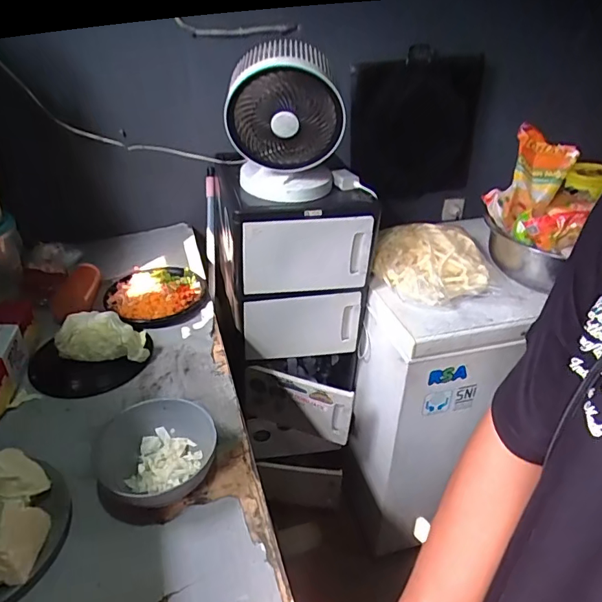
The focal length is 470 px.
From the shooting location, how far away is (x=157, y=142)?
1.22 meters

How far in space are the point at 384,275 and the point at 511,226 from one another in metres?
0.37

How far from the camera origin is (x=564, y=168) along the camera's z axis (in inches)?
47.34

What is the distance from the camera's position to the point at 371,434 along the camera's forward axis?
4.400ft

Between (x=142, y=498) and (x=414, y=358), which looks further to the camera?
(x=414, y=358)

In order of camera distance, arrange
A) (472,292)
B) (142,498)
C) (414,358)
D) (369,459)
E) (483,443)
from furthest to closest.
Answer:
(369,459) > (472,292) > (414,358) > (142,498) > (483,443)

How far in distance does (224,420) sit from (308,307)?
439mm

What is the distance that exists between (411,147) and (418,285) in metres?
0.66

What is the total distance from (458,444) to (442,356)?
1.145 feet

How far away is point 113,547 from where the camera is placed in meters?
0.62

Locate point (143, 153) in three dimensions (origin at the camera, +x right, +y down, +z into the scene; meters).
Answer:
(-0.425, -0.397, 1.275)

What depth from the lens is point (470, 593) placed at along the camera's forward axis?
409 millimetres

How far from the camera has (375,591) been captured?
1.47m

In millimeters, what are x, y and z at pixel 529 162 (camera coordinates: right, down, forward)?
(593, -360, 1226)

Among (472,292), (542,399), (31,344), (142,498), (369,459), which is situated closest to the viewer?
(542,399)

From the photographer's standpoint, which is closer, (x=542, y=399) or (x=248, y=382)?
(x=542, y=399)

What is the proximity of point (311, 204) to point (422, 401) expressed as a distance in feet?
1.76

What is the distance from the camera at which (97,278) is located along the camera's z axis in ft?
3.71

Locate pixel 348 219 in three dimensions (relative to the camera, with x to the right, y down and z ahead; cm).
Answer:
(10.7, -18.3, 106.5)

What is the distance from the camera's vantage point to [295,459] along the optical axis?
4.923ft

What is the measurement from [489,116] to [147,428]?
1.62 m

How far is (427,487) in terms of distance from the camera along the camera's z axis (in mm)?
1341

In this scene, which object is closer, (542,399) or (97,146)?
(542,399)
